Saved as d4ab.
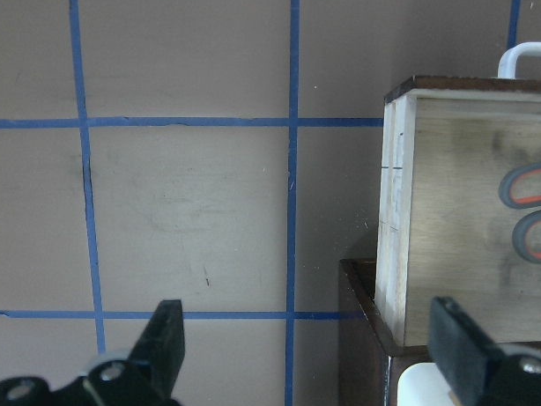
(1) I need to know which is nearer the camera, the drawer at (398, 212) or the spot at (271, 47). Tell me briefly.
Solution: The drawer at (398, 212), by the look of it.
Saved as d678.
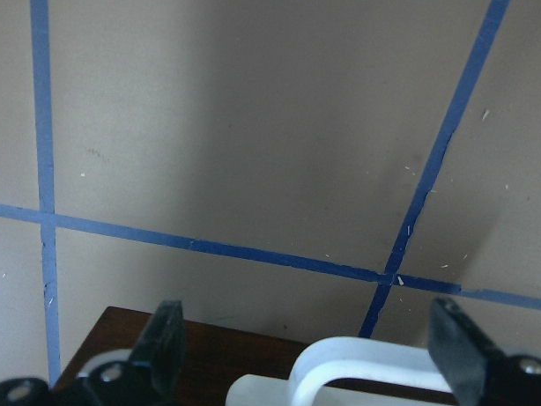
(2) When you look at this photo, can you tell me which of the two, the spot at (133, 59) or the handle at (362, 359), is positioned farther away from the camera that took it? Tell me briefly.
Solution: Farther: the spot at (133, 59)
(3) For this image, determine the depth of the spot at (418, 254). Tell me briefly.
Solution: About 29 cm.
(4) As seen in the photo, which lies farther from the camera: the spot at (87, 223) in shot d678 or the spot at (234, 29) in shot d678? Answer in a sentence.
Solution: The spot at (87, 223) in shot d678 is more distant.
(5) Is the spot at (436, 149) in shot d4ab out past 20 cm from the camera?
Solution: yep
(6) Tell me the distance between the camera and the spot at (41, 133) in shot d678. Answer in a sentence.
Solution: It's roughly 26 cm from the lens.
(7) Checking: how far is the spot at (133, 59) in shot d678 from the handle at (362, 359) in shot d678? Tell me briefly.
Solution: Roughly 20 cm.
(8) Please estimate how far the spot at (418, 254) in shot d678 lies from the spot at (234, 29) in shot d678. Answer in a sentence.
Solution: I'd say 19 cm.
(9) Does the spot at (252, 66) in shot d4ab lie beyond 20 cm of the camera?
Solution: yep
